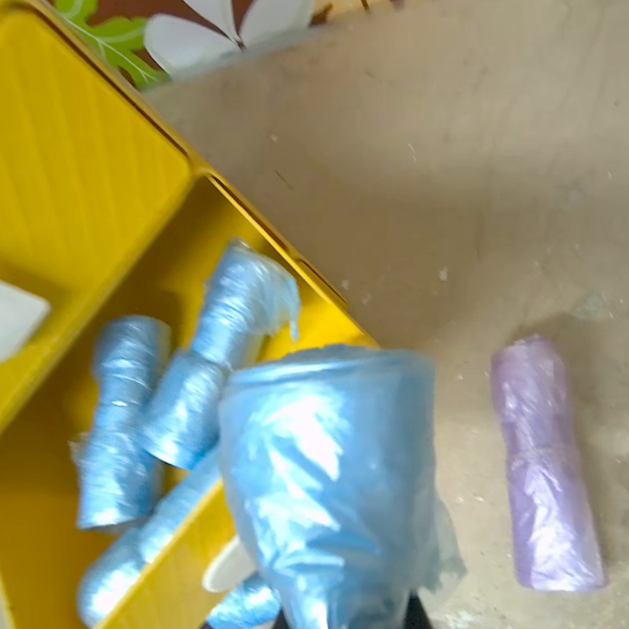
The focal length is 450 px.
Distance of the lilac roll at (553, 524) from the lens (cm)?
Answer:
Roughly 20.3 cm.
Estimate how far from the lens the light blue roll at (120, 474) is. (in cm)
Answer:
Roughly 21.5 cm.
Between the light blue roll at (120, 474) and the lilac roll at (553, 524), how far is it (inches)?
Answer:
Roughly 8.0 in.
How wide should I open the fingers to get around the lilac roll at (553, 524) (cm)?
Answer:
Roughly 3.3 cm.
